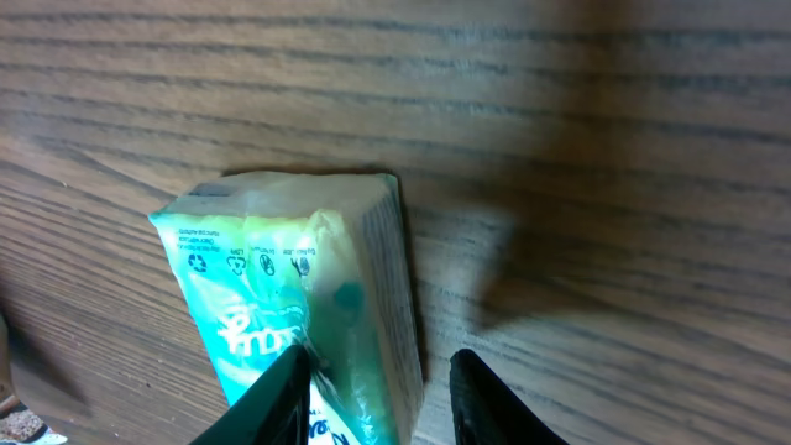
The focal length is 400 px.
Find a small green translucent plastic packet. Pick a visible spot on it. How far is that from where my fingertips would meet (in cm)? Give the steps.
Where the fingertips would meet: at (391, 368), depth ≈ 9.5 cm
Small green translucent plastic packet: at (284, 241), depth ≈ 7.9 cm
Forward = object depth - fingertip depth = 7.9 - 9.5 = -1.6 cm
Right of the fingertips ≈ -2.1 cm
Down from the fingertips ≈ -3.1 cm
Total distance = √(forward² + right² + down²) = √((-1.6)² + (-2.1)² + (-3.1)²) = 4.1 cm
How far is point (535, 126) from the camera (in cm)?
7.7
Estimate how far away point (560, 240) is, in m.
0.086
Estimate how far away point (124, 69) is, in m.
0.102
